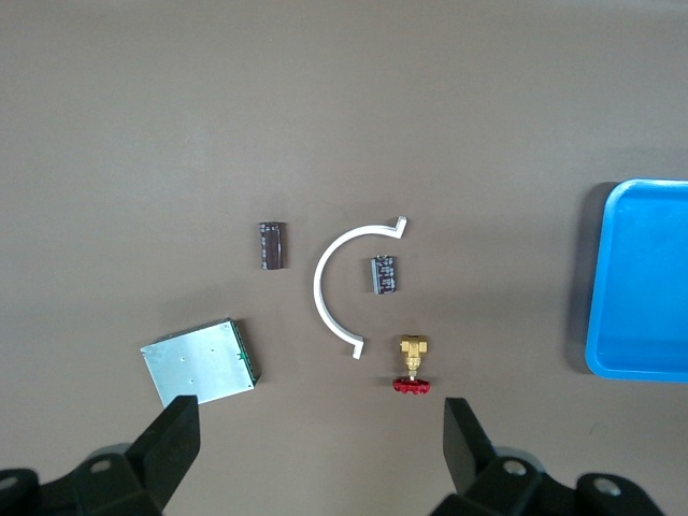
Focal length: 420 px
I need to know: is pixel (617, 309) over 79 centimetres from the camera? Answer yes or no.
no
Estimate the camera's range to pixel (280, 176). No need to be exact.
roughly 55 centimetres
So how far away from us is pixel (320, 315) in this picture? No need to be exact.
roughly 58 centimetres
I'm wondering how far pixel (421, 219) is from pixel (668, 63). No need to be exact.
roughly 36 centimetres
